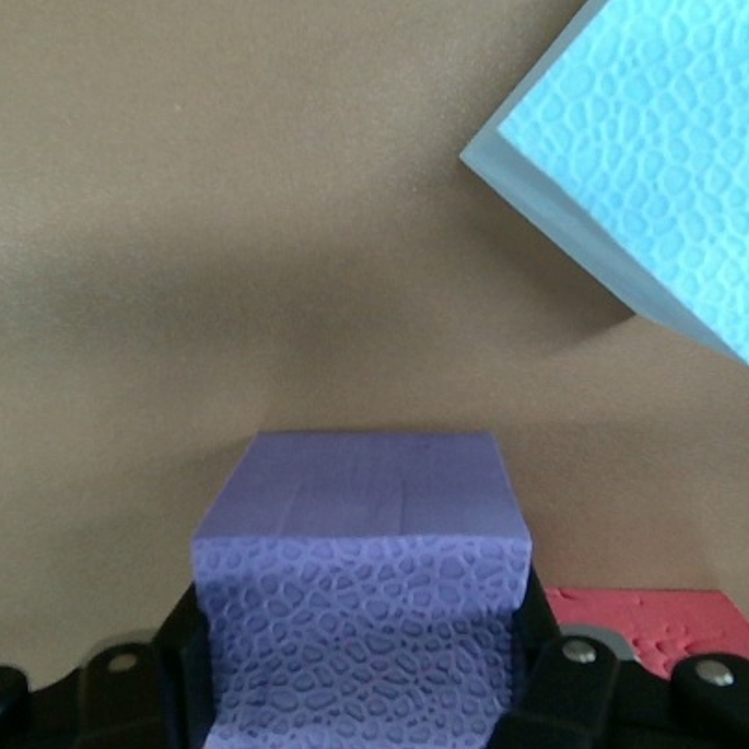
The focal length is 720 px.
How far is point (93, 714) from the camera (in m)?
0.098
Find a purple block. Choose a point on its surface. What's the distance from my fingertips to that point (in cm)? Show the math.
Where the fingertips would meet: at (368, 584), depth ≈ 16.4 cm
Purple block: at (364, 560), depth ≈ 12.6 cm
Ahead = object depth - fingertip depth = 12.6 - 16.4 = -3.8 cm
Right of the fingertips ≈ 0.2 cm
Down from the fingertips ≈ -1.8 cm
Distance = √(ahead² + right² + down²) = √((-3.8)² + 0.2² + (-1.8)²) = 4.2 cm
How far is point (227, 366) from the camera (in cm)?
17.6
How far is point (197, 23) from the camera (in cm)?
16.2
